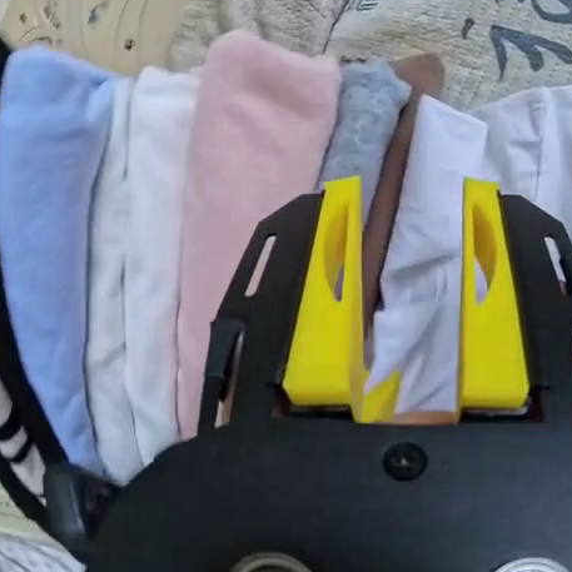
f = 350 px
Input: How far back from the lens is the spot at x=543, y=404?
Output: 0.052 m
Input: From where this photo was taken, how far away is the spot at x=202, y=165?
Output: 0.230 m
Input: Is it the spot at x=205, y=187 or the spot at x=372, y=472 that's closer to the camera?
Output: the spot at x=372, y=472
